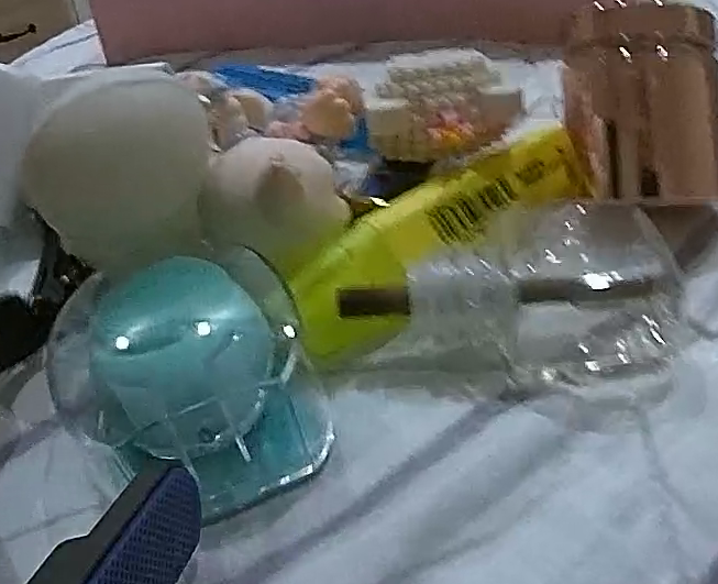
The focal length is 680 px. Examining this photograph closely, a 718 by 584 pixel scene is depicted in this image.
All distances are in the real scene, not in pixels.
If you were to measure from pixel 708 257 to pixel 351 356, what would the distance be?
0.095m

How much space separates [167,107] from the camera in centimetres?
15.8

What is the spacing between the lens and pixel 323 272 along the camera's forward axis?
15.8 cm

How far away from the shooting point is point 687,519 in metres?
0.108

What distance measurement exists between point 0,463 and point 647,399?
15.1 cm

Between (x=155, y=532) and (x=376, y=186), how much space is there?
0.111 m

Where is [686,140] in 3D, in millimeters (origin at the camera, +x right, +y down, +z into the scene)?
(78, -37, 146)

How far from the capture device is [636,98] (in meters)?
0.147

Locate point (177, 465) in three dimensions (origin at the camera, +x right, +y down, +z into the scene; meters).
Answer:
(-0.033, 0.030, 0.114)

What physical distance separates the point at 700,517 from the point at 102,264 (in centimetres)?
14.7

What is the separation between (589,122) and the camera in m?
0.156

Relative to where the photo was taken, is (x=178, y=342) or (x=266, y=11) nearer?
(x=178, y=342)

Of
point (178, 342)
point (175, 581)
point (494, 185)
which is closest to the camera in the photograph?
point (175, 581)

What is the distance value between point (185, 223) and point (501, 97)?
8.9 centimetres

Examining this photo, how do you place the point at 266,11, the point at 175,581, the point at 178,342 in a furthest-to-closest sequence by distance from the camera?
the point at 266,11 > the point at 178,342 > the point at 175,581

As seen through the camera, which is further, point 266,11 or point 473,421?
point 266,11

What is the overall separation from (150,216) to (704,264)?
0.139 meters

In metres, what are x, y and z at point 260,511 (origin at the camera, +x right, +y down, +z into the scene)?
(-0.020, 0.043, 0.128)

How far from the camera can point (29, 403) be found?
0.161 m

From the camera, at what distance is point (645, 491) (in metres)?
0.115

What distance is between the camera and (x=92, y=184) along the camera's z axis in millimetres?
152

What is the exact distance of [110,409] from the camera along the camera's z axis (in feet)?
0.431
